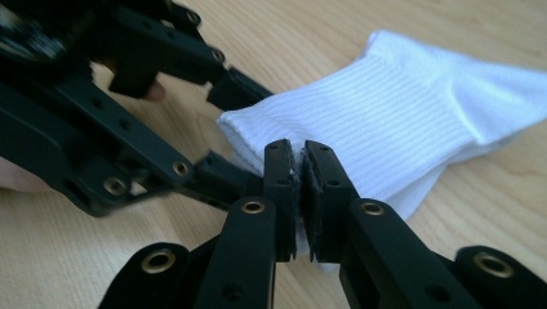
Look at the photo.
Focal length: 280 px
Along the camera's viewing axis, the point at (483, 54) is 203 mm out.
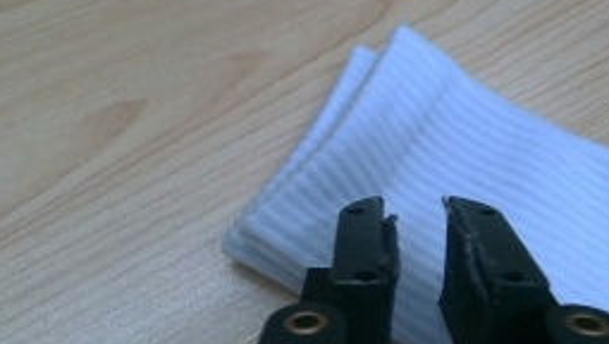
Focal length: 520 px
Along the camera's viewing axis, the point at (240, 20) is 167 mm out.
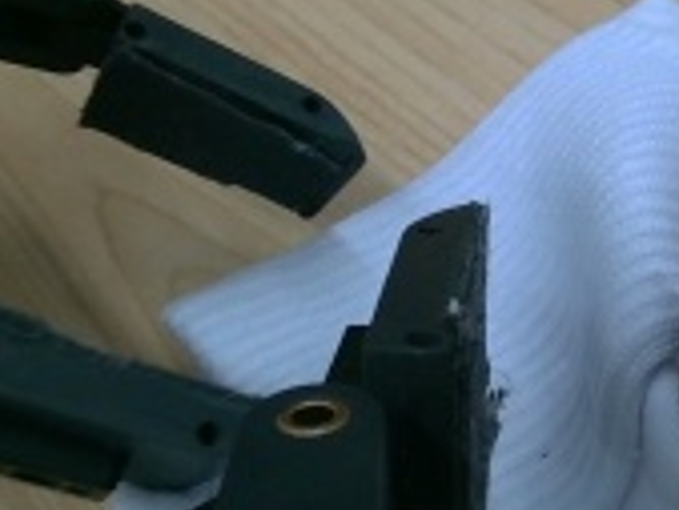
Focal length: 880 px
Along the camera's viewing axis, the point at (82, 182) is 201 mm out.
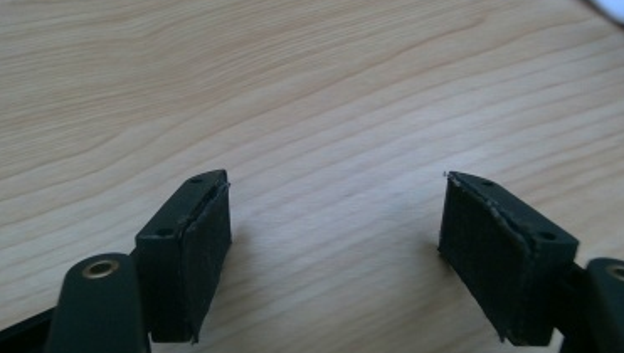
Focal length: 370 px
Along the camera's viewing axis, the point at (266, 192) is 116 mm out.
